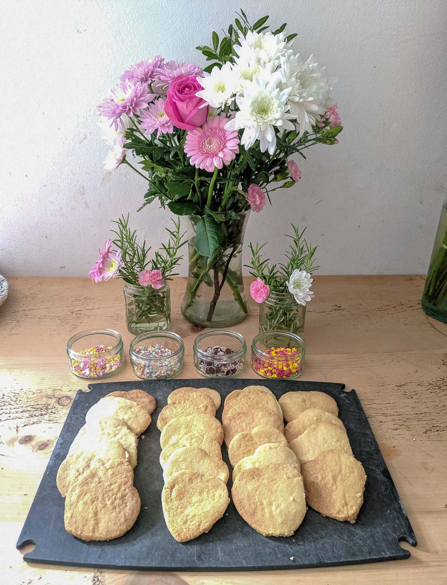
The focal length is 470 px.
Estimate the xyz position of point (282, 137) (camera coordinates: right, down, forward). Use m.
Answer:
(0.12, -0.31, 0.92)

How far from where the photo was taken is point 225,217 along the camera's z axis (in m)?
0.98

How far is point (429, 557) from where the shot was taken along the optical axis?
67cm

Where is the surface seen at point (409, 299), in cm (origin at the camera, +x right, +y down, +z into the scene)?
(53, 2, 133)

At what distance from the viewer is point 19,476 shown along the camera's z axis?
78 centimetres

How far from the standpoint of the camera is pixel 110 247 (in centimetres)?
106

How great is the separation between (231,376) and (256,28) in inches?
28.4

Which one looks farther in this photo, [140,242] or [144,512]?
[140,242]

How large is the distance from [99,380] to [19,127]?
681 mm

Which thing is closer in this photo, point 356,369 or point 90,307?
point 356,369

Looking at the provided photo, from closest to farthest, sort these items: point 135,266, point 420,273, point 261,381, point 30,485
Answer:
point 30,485 < point 261,381 < point 135,266 < point 420,273

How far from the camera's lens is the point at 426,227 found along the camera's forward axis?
4.53 ft

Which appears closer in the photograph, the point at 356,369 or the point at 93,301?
the point at 356,369

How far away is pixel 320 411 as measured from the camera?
0.87m

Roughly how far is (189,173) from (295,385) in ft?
1.60

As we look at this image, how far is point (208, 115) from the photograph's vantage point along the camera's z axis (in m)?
0.89

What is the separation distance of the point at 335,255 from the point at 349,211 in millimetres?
139

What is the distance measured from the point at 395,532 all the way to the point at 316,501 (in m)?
0.12

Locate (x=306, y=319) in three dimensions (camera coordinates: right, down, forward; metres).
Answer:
(0.22, 0.07, 1.23)

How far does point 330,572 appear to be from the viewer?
654mm

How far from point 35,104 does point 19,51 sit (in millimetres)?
118

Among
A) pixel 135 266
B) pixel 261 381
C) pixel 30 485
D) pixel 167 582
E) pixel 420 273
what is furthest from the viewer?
pixel 420 273

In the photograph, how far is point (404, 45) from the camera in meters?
1.15
